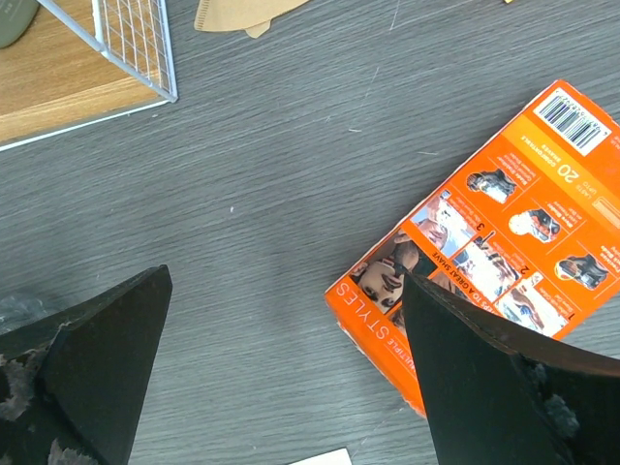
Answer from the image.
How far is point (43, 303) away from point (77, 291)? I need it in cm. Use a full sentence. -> Taking depth into account, point (43, 303) and point (77, 291) are 2.8 centimetres apart.
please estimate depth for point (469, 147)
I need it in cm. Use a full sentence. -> Point (469, 147) lies at roughly 25.6 centimetres from the camera.
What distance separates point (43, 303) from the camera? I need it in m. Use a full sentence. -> The camera is separated from point (43, 303) by 0.299 metres.
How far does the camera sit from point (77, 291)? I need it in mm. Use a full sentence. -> In this image, the depth of point (77, 291) is roughly 300 millimetres.
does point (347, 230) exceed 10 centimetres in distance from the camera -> yes
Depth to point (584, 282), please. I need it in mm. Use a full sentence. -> From the lens, point (584, 282) is about 219 millimetres away.
